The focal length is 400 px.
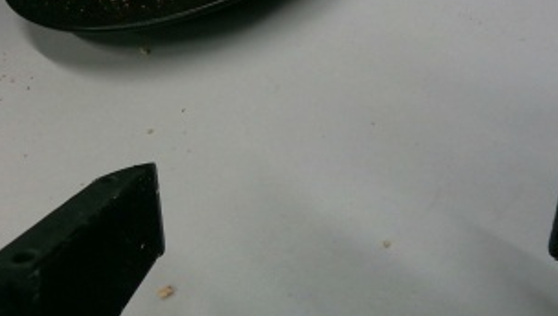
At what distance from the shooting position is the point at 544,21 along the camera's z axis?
15.3cm

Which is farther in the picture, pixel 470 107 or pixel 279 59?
pixel 279 59

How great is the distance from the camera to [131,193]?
3.18 inches

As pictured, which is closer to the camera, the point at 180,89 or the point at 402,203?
the point at 402,203

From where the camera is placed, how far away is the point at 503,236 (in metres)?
0.11

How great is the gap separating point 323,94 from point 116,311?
0.11m

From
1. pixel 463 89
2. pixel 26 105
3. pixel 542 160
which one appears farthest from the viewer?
pixel 26 105

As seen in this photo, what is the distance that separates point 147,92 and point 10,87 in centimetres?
7.7

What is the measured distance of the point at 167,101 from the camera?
17.6cm

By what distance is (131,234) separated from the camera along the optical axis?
8.1 centimetres

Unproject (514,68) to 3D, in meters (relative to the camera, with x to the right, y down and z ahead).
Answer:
(0.091, -0.034, 0.144)

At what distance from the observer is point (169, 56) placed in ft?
0.64

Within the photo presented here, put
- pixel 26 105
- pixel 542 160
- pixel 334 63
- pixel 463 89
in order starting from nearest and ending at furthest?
pixel 542 160 → pixel 463 89 → pixel 334 63 → pixel 26 105

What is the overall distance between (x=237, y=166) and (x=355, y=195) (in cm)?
4.5

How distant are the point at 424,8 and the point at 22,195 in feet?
0.60

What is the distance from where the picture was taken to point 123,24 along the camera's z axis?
176mm

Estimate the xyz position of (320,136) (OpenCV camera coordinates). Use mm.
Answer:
(16, -8, 148)

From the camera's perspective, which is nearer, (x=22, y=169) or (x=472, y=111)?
(x=472, y=111)

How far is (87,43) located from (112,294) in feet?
0.58

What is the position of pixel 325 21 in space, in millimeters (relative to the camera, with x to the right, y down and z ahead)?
(22, -64, 184)

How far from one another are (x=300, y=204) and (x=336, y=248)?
2.0 cm

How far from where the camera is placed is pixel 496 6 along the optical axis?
16.4cm

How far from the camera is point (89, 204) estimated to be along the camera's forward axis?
0.07 m
